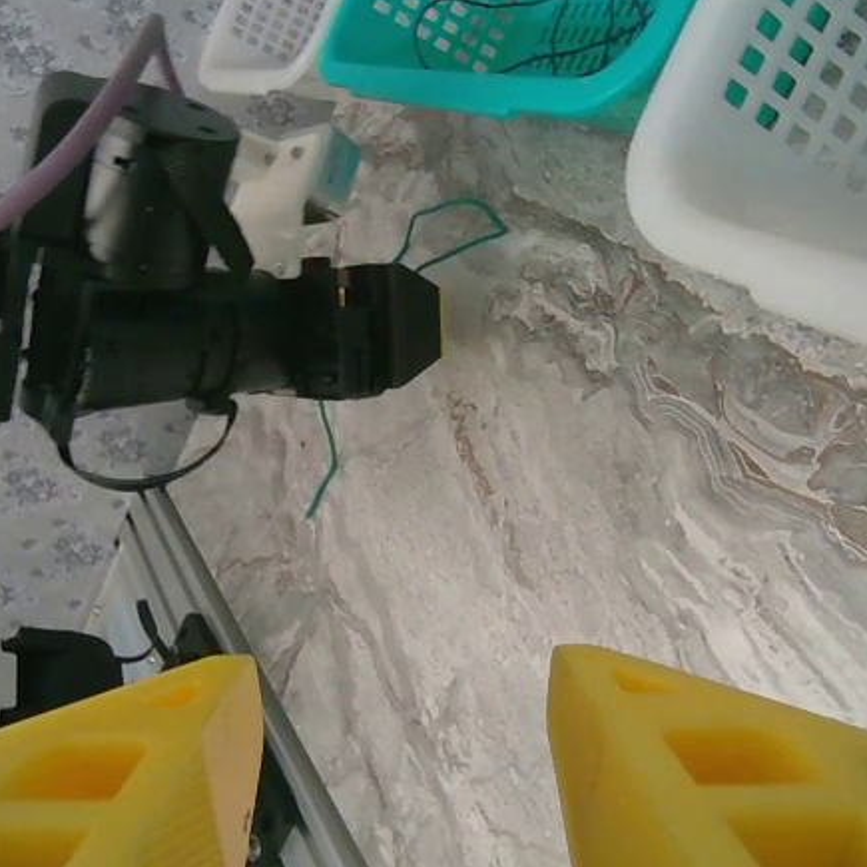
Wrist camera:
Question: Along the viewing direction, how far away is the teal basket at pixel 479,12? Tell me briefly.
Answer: Maybe 455 millimeters.

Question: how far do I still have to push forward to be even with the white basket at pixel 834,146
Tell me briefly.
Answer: 185 millimeters from the fingertips.

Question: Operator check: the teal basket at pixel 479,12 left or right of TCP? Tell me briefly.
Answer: Right for the teal basket at pixel 479,12.

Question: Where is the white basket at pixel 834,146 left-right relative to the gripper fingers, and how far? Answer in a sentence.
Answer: That's 139 millimeters to the right.

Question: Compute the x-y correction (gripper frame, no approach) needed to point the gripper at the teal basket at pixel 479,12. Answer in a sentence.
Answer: It's 50 millimeters to the right and 79 millimeters up in the gripper's frame.

